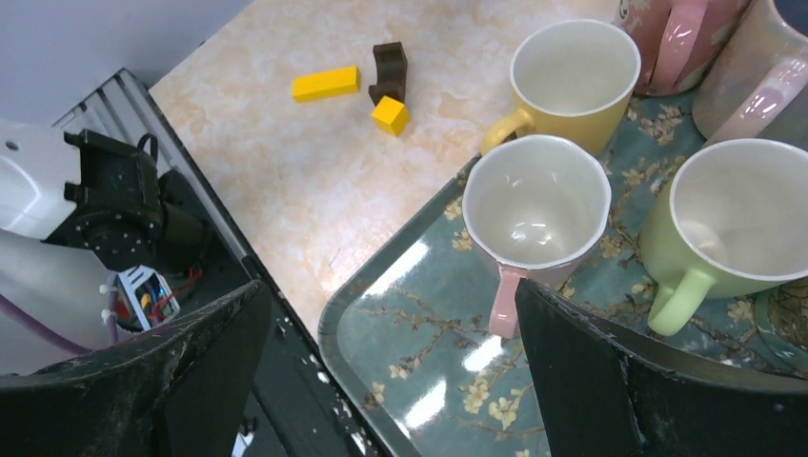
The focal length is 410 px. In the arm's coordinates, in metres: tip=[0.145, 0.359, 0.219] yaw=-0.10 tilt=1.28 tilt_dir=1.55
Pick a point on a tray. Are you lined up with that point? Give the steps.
Tray: pixel (433, 375)
Going straight down, the gripper lands at: (457, 351)
Error right in the image ~ -0.019 m
Error up in the image ~ -0.018 m
Image right, in the arm's axes = (cos(yaw), sin(yaw)) = (cos(-0.10), sin(-0.10)) = (0.995, -0.100)
Image up, in the arm's axes = (-sin(yaw), cos(yaw)) = (0.100, 0.995)
Move = error right * image right + error up * image up = -0.019 * (0.995, -0.100) + (-0.018) * (0.100, 0.995) = (-0.021, -0.016) m
New position = tip + move = (0.145, 0.359) + (-0.021, -0.016) = (0.124, 0.343) m
Length of the move = sqrt((-0.021)**2 + (-0.016)**2) = 0.026 m
Lined up (within 0.02 m)? 0.026 >= 0.02, so no
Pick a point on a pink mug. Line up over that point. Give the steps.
Pink mug: pixel (680, 30)
Going straight down, the gripper lands at: (457, 351)
Error right in the image ~ 0.161 m
Error up in the image ~ 0.174 m
Image right, in the arm's axes = (cos(yaw), sin(yaw)) = (cos(-0.10), sin(-0.10)) = (0.995, -0.100)
Image up, in the arm's axes = (-sin(yaw), cos(yaw)) = (0.100, 0.995)
Move = error right * image right + error up * image up = 0.161 * (0.995, -0.100) + 0.174 * (0.100, 0.995) = (0.178, 0.157) m
New position = tip + move = (0.145, 0.359) + (0.178, 0.157) = (0.323, 0.516) m
Length of the move = sqrt(0.178**2 + 0.157**2) = 0.237 m
Lined up before the move (within 0.02 m)? 0.237 >= 0.02, so no
